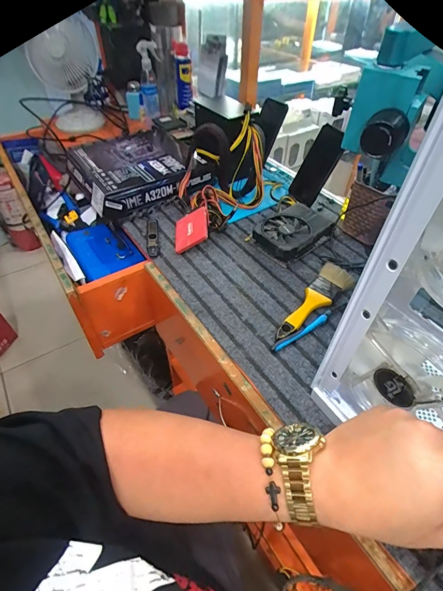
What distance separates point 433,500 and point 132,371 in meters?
1.120

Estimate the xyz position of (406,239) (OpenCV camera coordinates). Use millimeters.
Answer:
(130, -40, 228)

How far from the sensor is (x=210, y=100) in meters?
0.922

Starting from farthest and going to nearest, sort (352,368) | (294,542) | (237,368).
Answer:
1. (294,542)
2. (237,368)
3. (352,368)

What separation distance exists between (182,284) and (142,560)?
0.379 m

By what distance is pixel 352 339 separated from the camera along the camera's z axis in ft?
1.042

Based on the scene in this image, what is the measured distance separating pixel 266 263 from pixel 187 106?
0.717 metres

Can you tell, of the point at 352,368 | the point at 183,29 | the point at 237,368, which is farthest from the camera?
the point at 183,29

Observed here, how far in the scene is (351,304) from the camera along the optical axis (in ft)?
0.971

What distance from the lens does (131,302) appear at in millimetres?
673

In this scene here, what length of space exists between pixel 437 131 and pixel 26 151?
125.3 cm

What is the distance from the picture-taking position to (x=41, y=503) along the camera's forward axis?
23.3 centimetres

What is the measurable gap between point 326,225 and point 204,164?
0.323m

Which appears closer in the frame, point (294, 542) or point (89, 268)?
point (294, 542)

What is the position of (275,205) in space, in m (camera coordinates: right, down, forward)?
(0.126, -0.210, 0.755)

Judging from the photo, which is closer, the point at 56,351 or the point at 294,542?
the point at 294,542

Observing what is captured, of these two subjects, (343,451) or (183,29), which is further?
(183,29)

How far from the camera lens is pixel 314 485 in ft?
0.823

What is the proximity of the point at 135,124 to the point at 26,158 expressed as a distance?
39.3 cm

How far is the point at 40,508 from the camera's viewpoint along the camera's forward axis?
231 millimetres

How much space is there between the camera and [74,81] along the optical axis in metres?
1.036

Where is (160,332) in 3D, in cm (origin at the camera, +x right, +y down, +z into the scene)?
(-15.1, 9.1, 79.6)

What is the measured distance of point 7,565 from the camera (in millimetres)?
200
